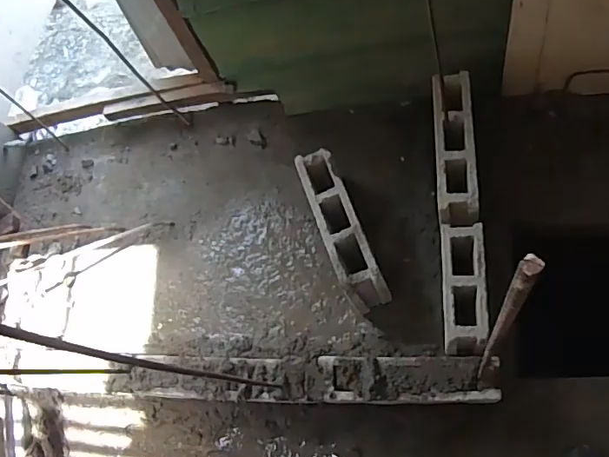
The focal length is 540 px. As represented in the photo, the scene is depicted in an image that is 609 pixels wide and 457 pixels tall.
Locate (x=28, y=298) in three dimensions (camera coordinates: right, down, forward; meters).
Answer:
(-0.992, 0.220, 1.704)

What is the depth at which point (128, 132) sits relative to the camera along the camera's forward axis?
1.85 meters

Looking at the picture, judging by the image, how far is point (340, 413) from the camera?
4.198 ft

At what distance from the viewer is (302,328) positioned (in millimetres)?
1418

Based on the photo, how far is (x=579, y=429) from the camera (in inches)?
46.23

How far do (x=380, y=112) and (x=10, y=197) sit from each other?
141.4cm

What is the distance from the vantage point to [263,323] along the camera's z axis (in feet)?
4.79

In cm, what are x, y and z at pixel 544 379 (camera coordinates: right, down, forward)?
(61.0, 39.3, 124.3)

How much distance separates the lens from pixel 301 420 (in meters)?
1.28

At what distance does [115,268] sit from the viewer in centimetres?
164.8

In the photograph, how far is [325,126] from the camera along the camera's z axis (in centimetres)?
165.8

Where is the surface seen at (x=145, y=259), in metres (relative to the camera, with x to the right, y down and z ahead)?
(-0.495, 0.089, 1.605)

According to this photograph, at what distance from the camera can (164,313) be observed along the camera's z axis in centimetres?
156.2
